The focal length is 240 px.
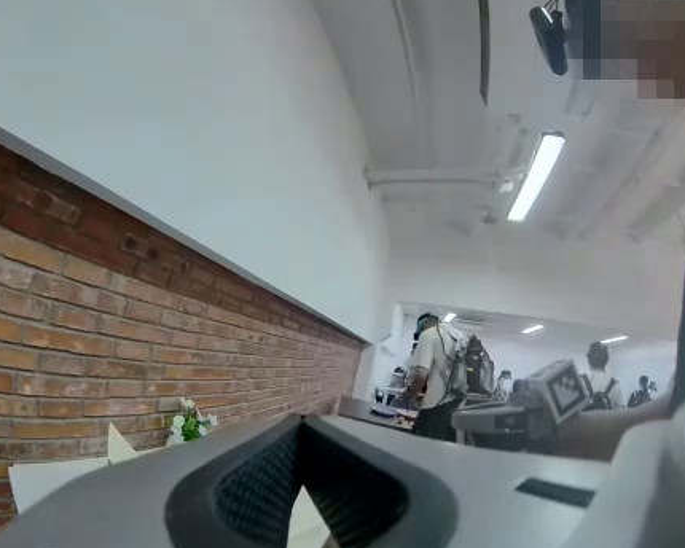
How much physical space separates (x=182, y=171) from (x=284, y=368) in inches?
46.28

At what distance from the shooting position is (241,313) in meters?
0.954

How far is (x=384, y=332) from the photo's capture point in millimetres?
3487

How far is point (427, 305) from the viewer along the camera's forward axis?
3.525 metres

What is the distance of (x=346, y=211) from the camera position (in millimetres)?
1769

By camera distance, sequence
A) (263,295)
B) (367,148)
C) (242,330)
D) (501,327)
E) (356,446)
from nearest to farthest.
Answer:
(356,446)
(242,330)
(263,295)
(367,148)
(501,327)

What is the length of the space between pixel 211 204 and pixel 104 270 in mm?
340

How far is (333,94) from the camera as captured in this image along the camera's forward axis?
4.733 ft

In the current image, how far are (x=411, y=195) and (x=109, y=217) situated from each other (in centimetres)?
300.7

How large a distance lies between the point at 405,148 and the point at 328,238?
1503 millimetres

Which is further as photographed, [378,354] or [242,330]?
[378,354]

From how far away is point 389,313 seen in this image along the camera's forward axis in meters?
3.563

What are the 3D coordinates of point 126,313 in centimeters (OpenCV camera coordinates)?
(-57.7, 9.5, 48.2)

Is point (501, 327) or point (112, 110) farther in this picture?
point (501, 327)

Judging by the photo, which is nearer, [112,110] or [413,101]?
[112,110]

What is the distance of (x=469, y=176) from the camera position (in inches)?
76.01

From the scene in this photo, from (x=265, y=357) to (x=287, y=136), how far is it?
3.477 ft

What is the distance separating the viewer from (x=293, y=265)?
3.566 ft

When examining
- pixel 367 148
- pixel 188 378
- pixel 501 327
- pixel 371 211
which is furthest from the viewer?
pixel 501 327

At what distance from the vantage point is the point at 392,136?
7.150 feet

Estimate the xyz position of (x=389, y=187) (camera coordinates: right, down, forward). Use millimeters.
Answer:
(467, -840, 2325)

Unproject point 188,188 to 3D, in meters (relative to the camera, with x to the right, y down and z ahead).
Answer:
(-0.384, -0.232, 0.527)

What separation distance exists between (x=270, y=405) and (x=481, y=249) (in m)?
3.590
